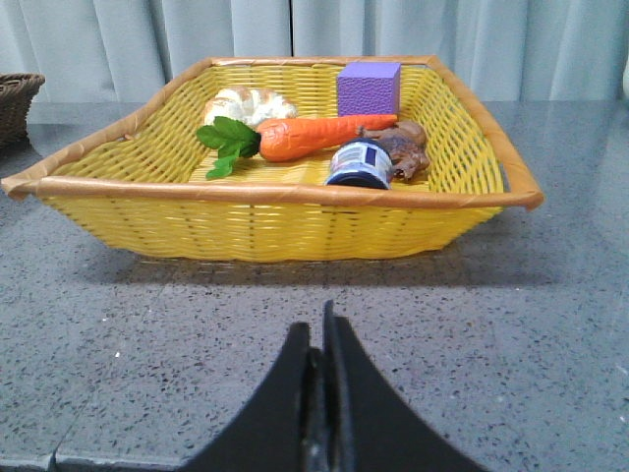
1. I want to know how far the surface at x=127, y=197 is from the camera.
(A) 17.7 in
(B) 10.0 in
B
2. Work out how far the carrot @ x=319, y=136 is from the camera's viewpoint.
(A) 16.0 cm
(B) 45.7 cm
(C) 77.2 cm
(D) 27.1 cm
B
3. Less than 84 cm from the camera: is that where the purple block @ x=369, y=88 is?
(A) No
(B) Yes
B
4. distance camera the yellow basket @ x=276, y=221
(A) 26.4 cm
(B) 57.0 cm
A
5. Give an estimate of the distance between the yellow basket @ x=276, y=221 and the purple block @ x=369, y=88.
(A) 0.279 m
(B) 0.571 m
A
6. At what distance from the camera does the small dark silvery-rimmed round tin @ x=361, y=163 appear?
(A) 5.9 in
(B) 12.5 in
B
